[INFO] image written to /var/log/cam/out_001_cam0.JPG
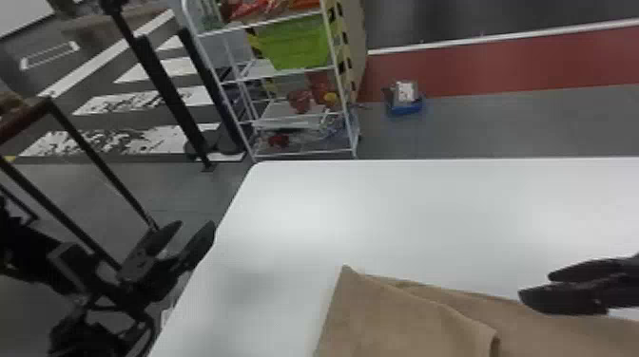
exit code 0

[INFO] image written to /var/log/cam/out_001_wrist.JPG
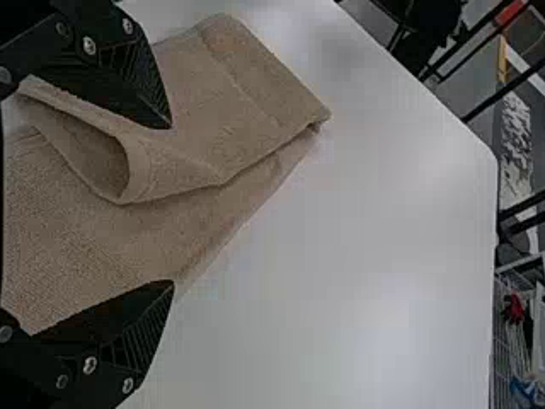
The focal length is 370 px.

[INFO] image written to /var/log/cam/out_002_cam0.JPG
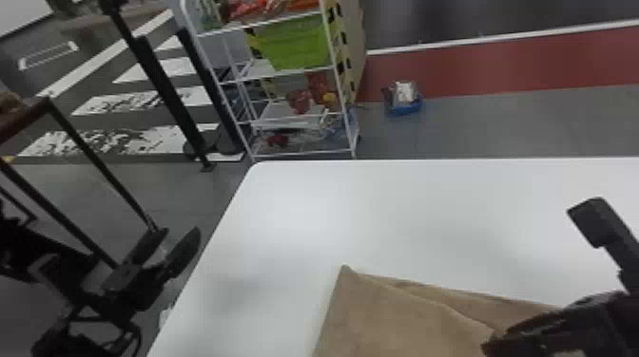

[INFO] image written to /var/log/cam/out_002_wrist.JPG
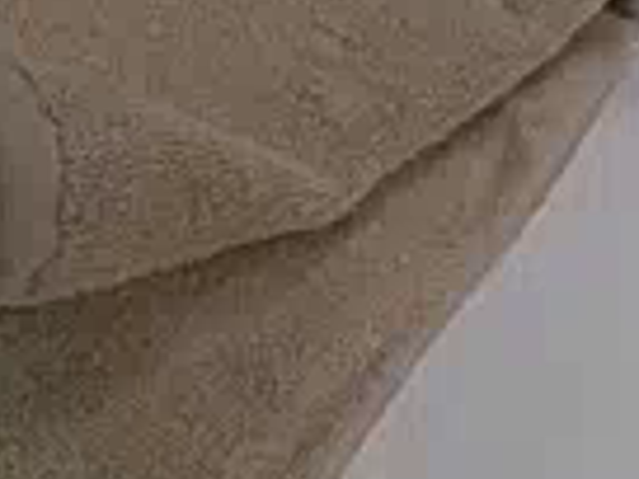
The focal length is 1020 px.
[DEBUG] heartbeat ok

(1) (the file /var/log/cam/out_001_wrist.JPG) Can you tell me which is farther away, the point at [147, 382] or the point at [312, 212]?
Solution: The more distant is the point at [312, 212].
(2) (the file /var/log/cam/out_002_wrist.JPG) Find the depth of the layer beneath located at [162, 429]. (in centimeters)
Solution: Maybe 21.9 cm.
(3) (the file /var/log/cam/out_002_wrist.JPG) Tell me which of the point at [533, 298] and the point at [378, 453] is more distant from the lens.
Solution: The point at [533, 298] is deeper.
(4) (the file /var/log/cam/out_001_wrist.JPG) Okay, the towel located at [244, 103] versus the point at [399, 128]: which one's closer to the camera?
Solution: The towel located at [244, 103] is the nearer one.
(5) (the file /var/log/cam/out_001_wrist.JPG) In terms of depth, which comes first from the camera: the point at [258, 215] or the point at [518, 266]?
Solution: It looks like the point at [258, 215] is nearer.
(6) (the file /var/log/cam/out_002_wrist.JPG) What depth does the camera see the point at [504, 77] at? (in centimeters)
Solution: The point at [504, 77] sits about 30.7 cm away.
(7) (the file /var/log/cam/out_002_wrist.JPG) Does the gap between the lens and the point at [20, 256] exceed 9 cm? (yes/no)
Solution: Yes
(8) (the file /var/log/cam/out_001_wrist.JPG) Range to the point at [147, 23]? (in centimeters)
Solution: 42.4 cm from the camera.
